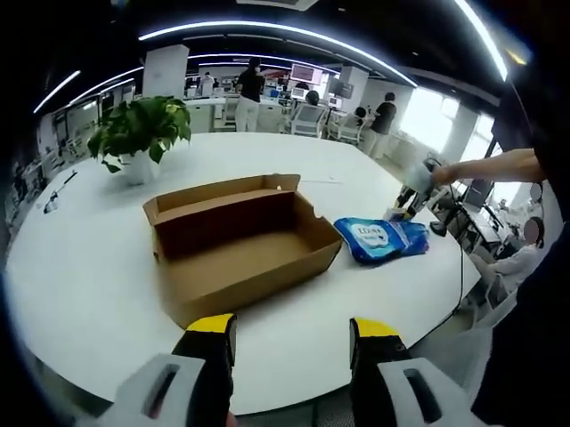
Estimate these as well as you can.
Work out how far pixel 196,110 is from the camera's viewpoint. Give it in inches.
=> Approx. 86.3 in
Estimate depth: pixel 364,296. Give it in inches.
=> Approx. 13.2 in
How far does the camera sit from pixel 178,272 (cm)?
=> Approx. 28.9 cm
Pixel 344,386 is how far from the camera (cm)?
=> Approx. 20.5 cm
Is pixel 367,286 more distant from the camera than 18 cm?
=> Yes
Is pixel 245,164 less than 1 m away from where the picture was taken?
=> Yes
